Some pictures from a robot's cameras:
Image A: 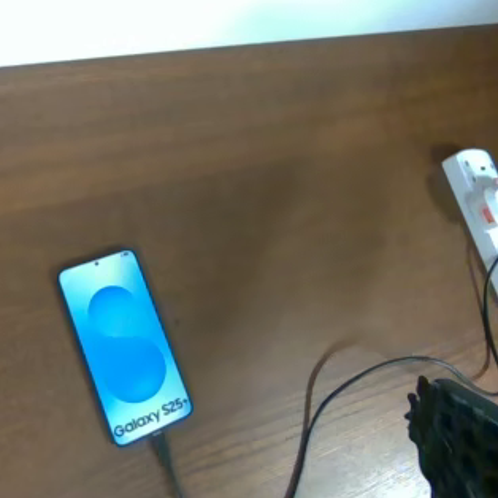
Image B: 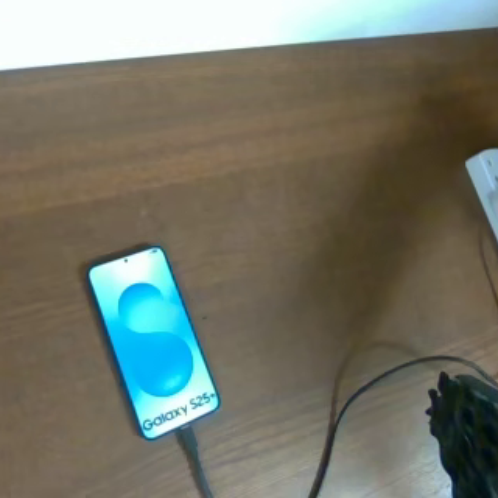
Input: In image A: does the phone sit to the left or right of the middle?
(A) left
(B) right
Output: (A)
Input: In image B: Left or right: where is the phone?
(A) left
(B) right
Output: (A)
